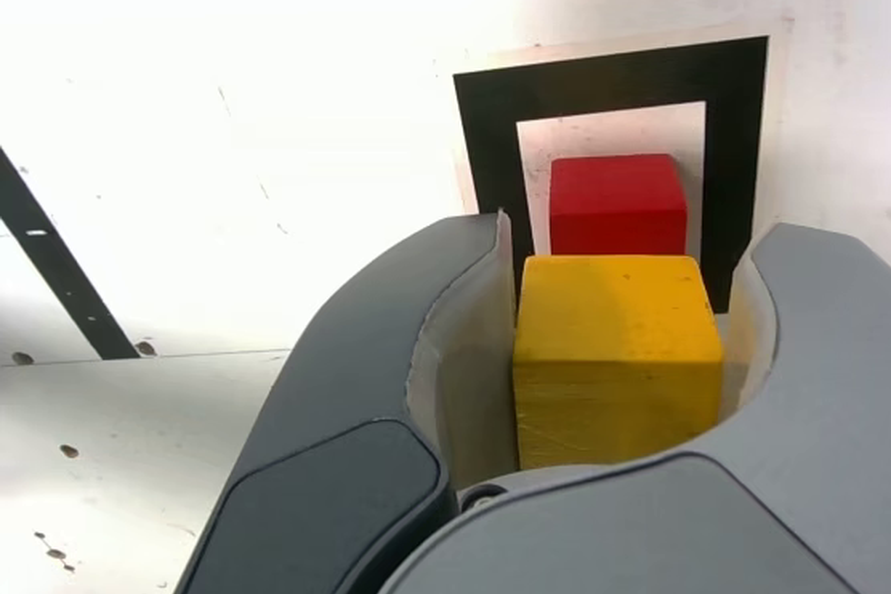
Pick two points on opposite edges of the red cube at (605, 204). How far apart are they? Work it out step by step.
Actual size ~ 4.0 cm
Edge pixels: (550, 204), (685, 204)
Size in the image = 685 - 550 = 135 px
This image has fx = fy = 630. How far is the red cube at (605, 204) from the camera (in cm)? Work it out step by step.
Distance from the camera = focal length * actual size / size in the image = 630 * 4.0 / 135 = 18.7 cm
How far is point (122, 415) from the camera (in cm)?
31.0
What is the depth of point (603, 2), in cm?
18.5
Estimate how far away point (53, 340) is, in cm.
28.3
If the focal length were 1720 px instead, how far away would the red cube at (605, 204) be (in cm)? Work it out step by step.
Distance from the camera = focal length * actual size / size in the image = 1720 * 4.0 / 135 = 51.0 cm
